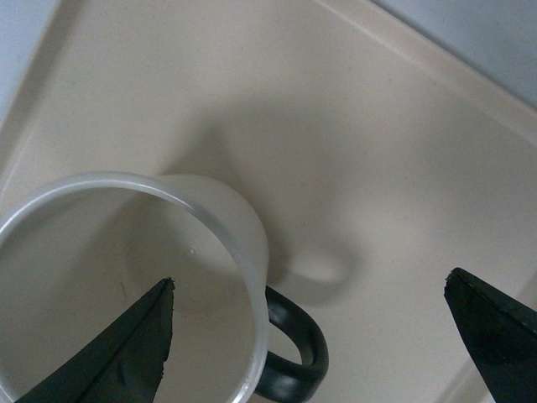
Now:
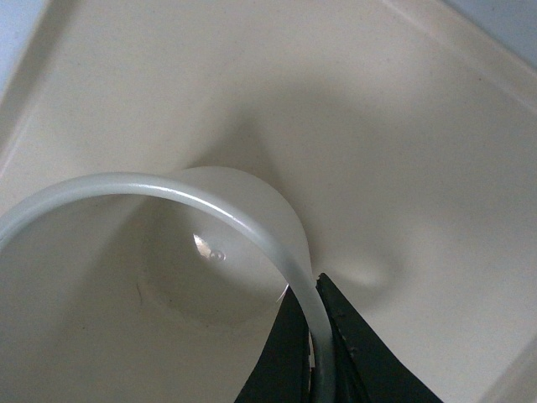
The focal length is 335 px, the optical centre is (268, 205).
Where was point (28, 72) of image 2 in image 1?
[30, 93]
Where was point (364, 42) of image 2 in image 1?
[329, 56]
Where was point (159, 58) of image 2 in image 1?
[146, 77]
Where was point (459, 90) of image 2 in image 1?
[417, 96]
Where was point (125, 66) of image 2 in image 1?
[116, 85]
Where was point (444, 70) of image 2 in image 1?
[403, 78]
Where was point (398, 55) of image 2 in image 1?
[361, 67]
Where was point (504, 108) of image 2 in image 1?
[459, 111]
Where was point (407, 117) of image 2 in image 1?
[371, 123]
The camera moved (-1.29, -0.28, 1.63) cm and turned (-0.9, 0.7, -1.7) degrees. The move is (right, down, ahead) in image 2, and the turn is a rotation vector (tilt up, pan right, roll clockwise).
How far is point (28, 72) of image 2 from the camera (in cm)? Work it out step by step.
In image 1: (30, 93)
Lens distortion: small
With the camera's turn undone = (30, 93) rotated by (0.9, -0.7, 1.7) degrees = (26, 79)
Shift in y = 79 - 72 = 7 px, too small to triangulate
Depth: about 15.8 cm
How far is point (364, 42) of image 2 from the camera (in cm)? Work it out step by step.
In image 1: (329, 56)
Lens distortion: small
With the camera's turn undone = (329, 56) rotated by (0.9, -0.7, 1.7) degrees = (330, 52)
Shift in x = 330 - 364 = -34 px
Pixels from centre = 330 - 268 = 62 px
Depth = (focal length * move right - pixels from centre * move ahead) / shift = (335 * (-1.29) - 62 * 1.63) / (-34) = (-432.15 - 101.06) / (-34) = -533.21 / (-34) = 15.7 cm
